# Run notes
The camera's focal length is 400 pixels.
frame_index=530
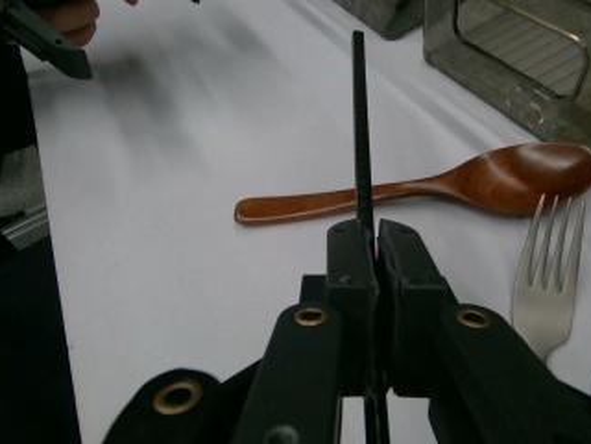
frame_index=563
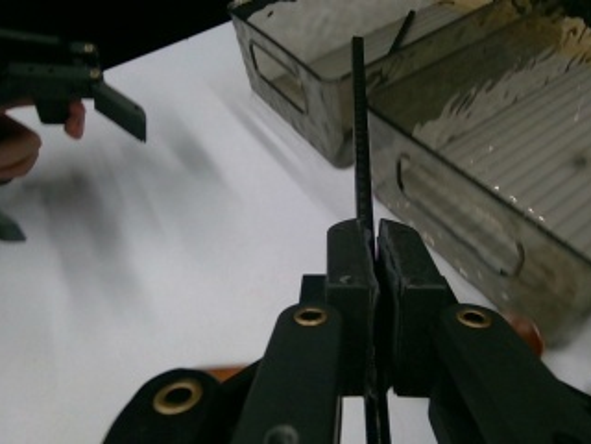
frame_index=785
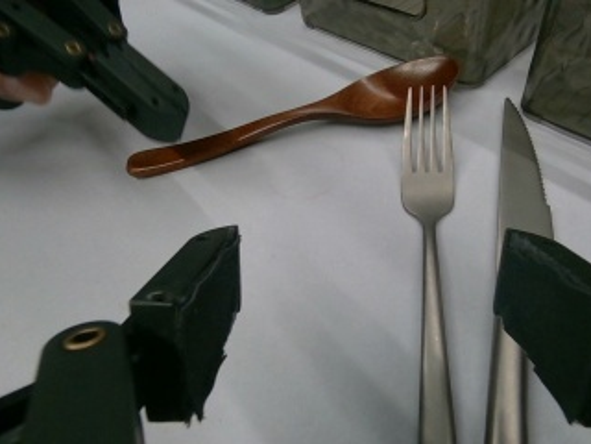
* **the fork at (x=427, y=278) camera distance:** 149 millimeters.
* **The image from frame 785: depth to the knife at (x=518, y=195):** 162 millimeters.
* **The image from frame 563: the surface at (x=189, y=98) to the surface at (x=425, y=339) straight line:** 380 millimeters.
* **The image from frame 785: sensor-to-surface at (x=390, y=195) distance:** 181 millimeters.
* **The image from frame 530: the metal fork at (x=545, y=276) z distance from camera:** 168 millimeters.
